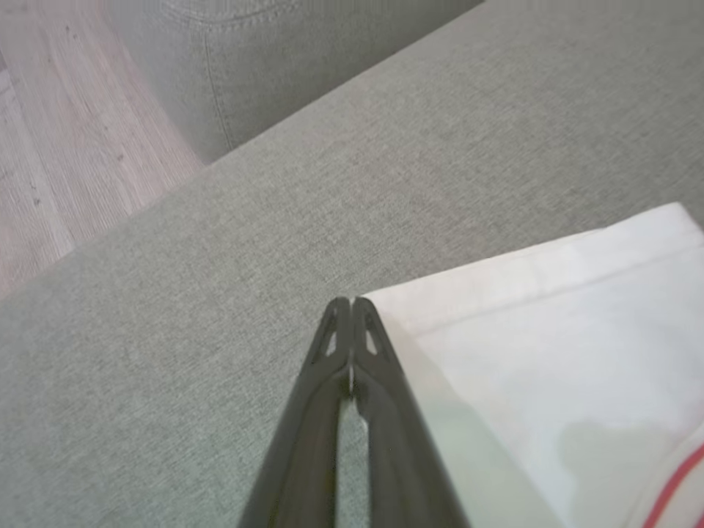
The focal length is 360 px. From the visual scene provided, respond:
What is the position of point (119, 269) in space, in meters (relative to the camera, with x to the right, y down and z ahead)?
(-0.113, 0.003, 0.172)

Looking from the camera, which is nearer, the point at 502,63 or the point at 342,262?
the point at 342,262

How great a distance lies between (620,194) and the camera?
5.94 inches

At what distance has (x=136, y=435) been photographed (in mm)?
140

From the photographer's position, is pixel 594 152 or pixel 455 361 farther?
pixel 594 152

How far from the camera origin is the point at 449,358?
0.136 m

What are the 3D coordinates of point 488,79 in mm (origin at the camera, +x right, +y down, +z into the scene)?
(68, -92, 182)

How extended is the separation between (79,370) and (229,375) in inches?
2.83

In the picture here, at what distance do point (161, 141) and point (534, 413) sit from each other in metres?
0.694

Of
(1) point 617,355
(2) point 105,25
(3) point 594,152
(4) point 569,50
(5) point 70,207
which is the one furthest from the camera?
(2) point 105,25

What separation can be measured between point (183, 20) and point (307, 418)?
305 mm

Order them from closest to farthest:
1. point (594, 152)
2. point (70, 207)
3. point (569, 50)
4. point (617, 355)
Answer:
point (617, 355) < point (594, 152) < point (569, 50) < point (70, 207)

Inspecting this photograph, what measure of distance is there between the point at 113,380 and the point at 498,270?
0.555 ft

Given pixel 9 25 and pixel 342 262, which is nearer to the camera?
pixel 342 262

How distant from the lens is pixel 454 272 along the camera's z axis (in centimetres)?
14.7

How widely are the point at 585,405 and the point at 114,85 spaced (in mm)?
852

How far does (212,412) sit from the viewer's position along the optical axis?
0.139m

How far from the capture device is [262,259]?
6.30 inches

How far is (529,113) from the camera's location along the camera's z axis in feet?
0.557

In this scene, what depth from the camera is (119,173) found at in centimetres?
61.2

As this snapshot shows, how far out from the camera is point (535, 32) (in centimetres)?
19.1

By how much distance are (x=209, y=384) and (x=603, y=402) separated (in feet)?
0.491

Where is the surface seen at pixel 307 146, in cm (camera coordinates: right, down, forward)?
(-2.2, -6.0, 18.4)
